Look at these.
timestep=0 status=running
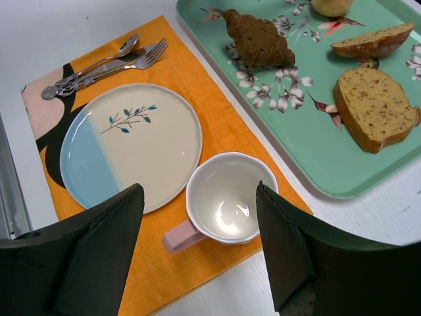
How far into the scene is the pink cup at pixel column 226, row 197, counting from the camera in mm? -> 319
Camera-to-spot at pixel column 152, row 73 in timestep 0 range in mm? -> 421
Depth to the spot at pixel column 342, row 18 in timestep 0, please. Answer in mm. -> 423
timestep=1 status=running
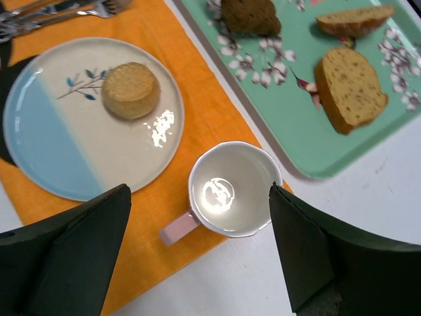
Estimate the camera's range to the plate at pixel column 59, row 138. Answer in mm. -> 307
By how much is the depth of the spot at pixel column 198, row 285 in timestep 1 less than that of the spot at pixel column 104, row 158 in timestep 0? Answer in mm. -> 66
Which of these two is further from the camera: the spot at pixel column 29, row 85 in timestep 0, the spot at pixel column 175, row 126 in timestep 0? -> spot at pixel column 29, row 85 in timestep 0
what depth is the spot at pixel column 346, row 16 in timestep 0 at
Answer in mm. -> 424
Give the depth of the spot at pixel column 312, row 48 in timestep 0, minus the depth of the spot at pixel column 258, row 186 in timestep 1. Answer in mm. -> 146
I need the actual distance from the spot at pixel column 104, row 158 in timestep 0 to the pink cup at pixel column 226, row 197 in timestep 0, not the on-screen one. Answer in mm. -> 187
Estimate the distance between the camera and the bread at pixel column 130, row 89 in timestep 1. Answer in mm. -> 290
